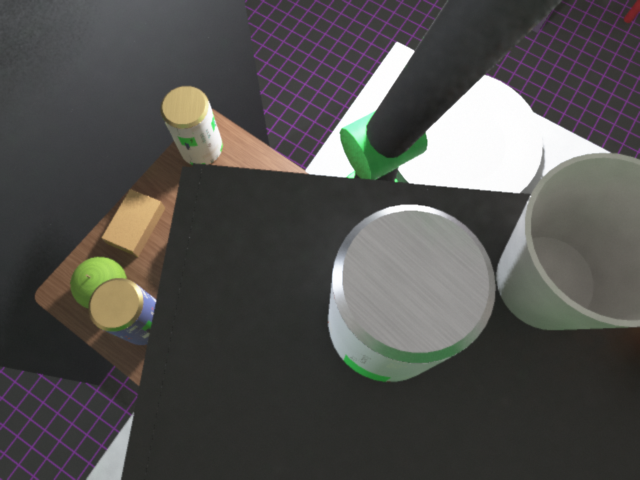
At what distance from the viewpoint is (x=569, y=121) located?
69.65 inches

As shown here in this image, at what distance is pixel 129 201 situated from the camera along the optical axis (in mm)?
812

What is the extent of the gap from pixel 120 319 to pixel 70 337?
649 millimetres

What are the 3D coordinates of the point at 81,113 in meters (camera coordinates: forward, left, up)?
(0.864, 0.370, 0.196)

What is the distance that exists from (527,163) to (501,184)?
0.054 m

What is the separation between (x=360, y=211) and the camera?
378 mm

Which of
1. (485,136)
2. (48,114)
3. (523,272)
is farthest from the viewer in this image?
(485,136)

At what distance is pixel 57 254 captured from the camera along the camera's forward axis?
3.307 feet

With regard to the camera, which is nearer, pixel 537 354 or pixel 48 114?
pixel 537 354

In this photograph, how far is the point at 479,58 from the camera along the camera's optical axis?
372 millimetres

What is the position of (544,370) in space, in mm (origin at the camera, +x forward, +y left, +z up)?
(344, -139, -81)

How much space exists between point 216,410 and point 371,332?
142 millimetres

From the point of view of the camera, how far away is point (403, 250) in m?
0.253

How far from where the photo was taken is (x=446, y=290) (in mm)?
247

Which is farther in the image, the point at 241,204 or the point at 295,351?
the point at 241,204

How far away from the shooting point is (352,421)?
334 millimetres

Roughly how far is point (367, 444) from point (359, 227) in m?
0.146

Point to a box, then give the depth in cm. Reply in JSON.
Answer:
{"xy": [133, 222], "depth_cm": 80.2}
